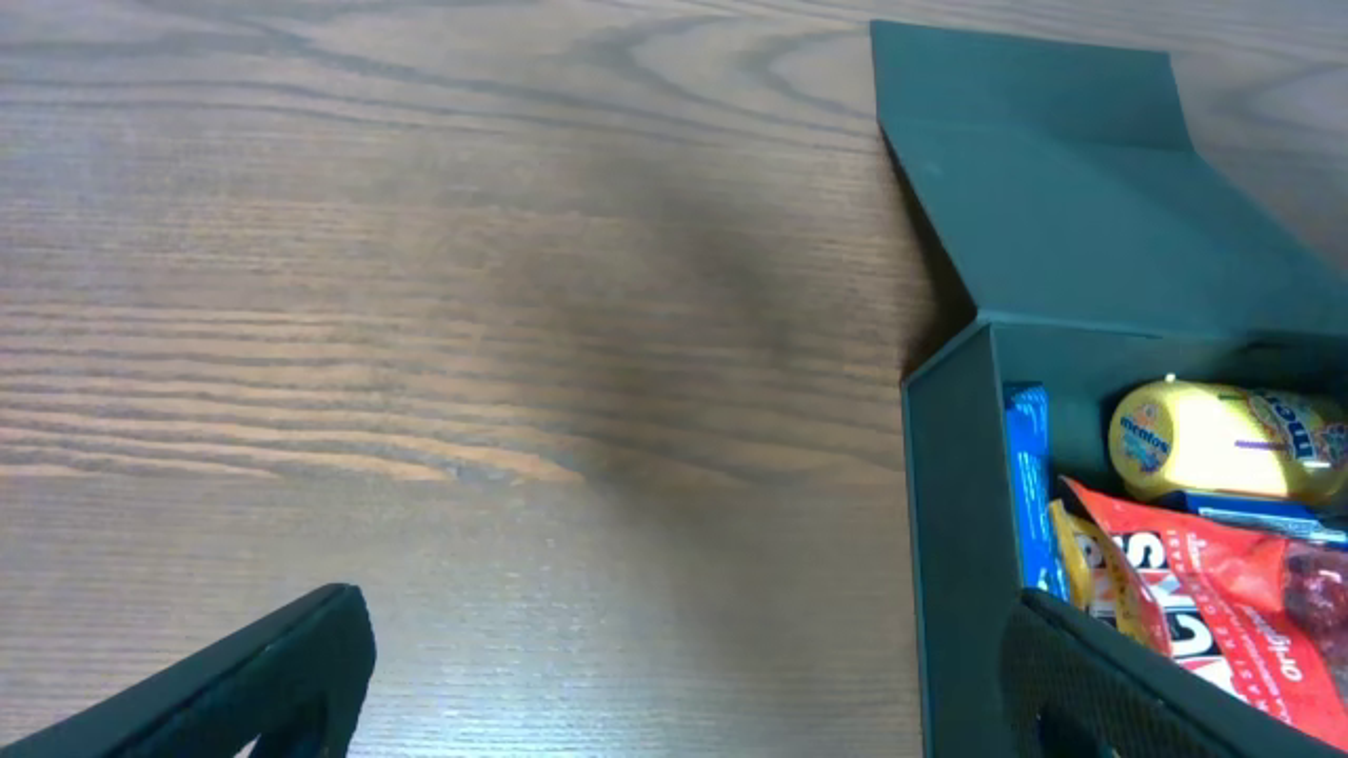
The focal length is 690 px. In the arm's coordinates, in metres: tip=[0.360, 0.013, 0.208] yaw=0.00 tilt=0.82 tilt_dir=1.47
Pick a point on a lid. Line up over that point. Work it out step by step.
Lid: at (1102, 232)
Where the gripper would land: (622, 631)
Offset right in the picture ≈ 0.226 m
Offset up in the picture ≈ 0.185 m
Picture right, in the arm's axes = (cos(yaw), sin(yaw)) = (cos(0.00), sin(0.00)) = (1.000, 0.000)
Picture up, in the arm's axes = (-sin(yaw), cos(yaw)) = (0.000, 1.000)
Move = offset right × picture right + offset up × picture up = 0.226 × (1.000, 0.000) + 0.185 × (0.000, 1.000) = (0.226, 0.185) m
Goal = tip + move = (0.360, 0.013) + (0.226, 0.185) = (0.586, 0.198) m
Length of the move = √(0.226² + 0.185²) = 0.292 m
Lined up before the move (within 0.02 m)? 0.292 ≥ 0.02, so no
